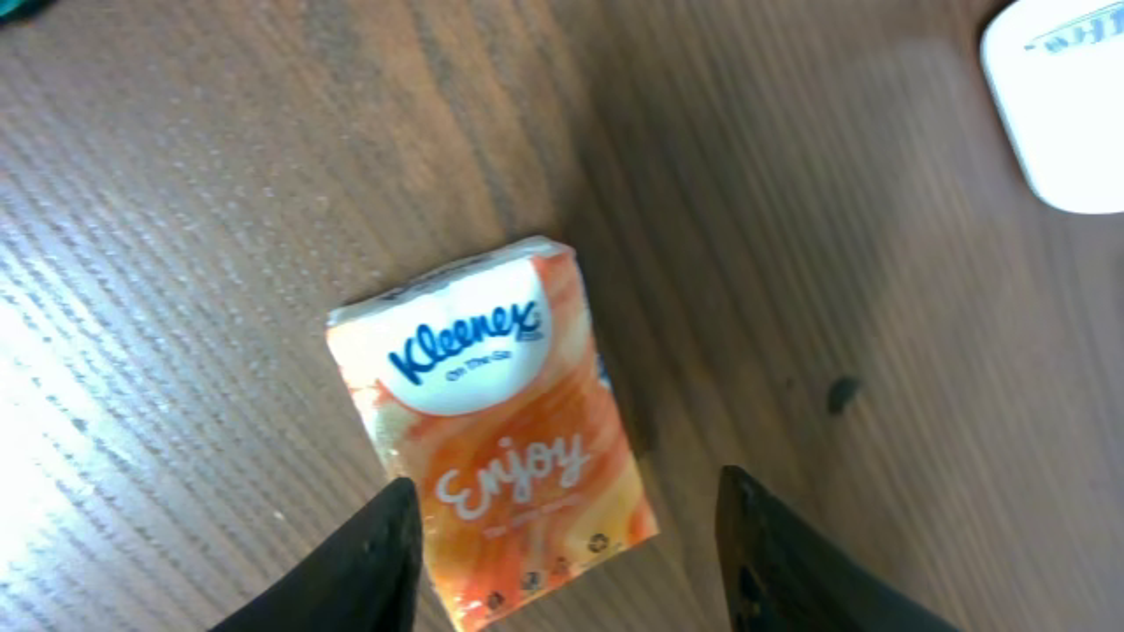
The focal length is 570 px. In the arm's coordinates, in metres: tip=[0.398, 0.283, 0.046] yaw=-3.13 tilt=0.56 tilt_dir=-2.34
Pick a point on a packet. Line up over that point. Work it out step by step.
Packet: pixel (466, 351)
Where the gripper would land: (510, 480)
Error right in the picture ≈ -0.010 m
Error up in the picture ≈ 0.027 m
Picture right, in the arm's axes = (cos(yaw), sin(yaw)) = (cos(-3.13), sin(-3.13)) = (-1.000, -0.012)
Picture up, in the arm's axes = (-sin(yaw), cos(yaw)) = (0.012, -1.000)
Move = error right × picture right + error up × picture up = -0.010 × (-1.000, -0.012) + 0.027 × (0.012, -1.000) = (0.010, -0.027) m
Goal = tip + move = (0.398, 0.283) + (0.010, -0.027) = (0.408, 0.256) m
Distance to move = √(0.010² + (-0.027)²) = 0.029 m
Lined up before the move (within 0.02 m)? 0.029 ≥ 0.02, so no
